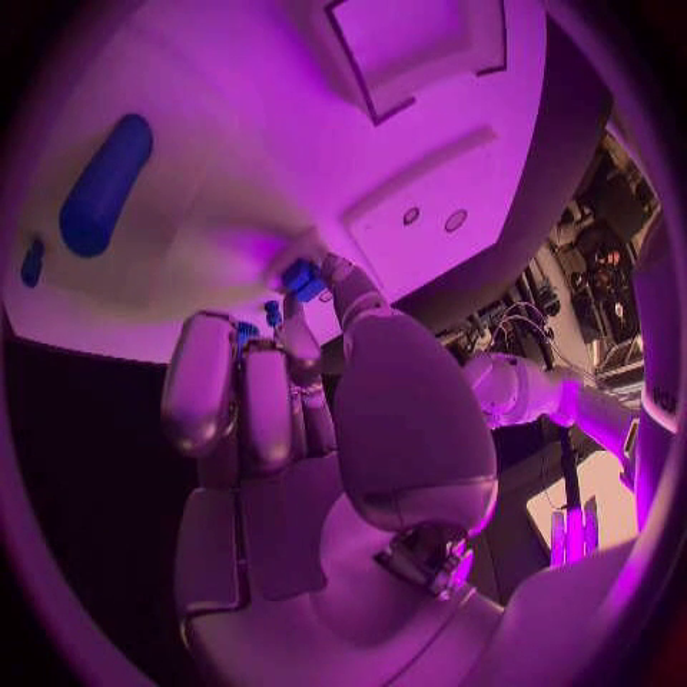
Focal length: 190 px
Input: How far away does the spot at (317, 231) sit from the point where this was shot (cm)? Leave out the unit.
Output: 11.4
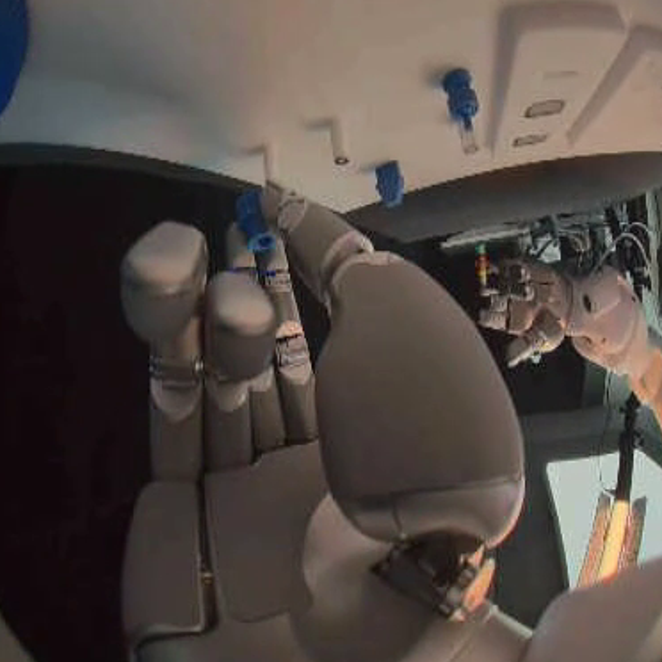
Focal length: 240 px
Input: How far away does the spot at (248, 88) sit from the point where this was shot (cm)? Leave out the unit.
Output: 7.1
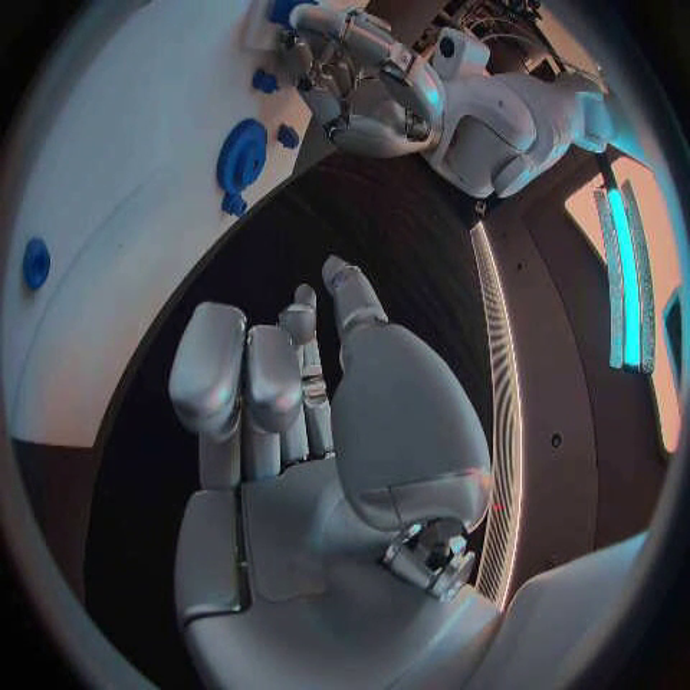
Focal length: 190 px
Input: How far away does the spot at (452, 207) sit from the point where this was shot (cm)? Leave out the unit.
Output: 202.9
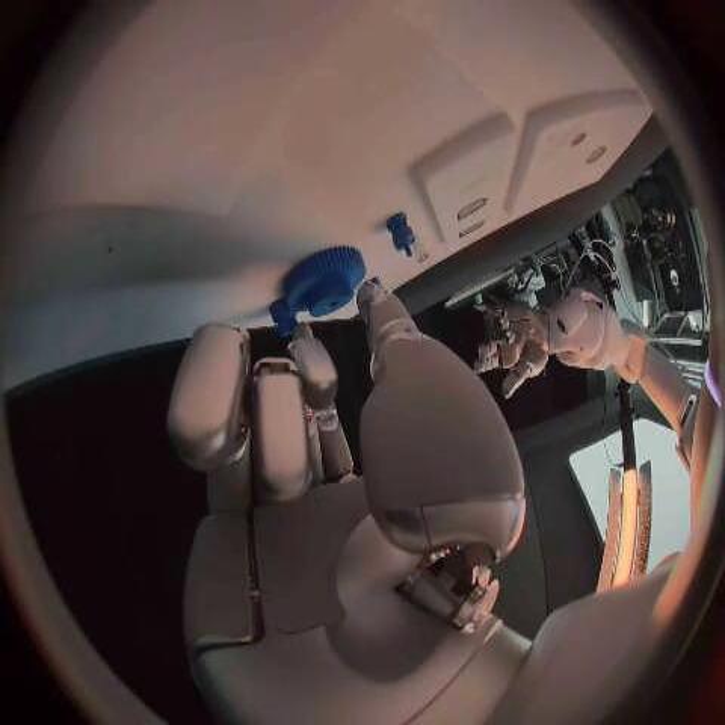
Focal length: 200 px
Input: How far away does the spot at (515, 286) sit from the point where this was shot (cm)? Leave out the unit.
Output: 118.4
